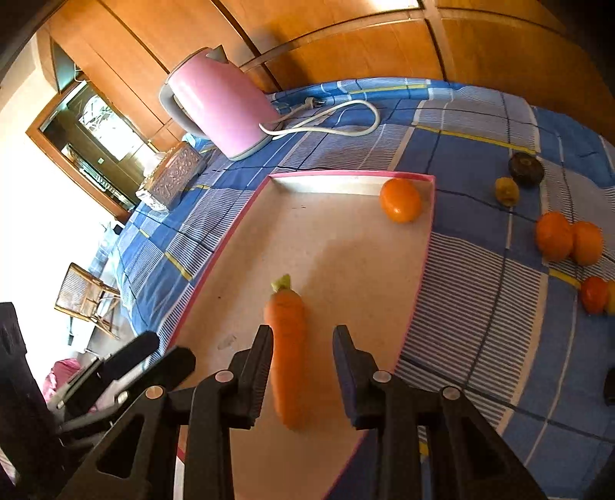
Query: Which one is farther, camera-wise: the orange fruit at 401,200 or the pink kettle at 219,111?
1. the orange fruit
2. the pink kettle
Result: 2
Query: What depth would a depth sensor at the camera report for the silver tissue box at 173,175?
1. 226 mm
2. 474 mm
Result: 2
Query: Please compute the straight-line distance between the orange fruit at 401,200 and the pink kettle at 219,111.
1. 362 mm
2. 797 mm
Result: 1
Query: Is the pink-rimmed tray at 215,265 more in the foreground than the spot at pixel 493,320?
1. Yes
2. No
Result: 2
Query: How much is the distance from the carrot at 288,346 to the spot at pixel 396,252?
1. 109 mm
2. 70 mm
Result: 1
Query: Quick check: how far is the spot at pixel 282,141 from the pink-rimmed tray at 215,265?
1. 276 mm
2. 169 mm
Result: 1
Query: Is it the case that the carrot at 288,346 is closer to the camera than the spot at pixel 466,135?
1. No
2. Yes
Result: 2
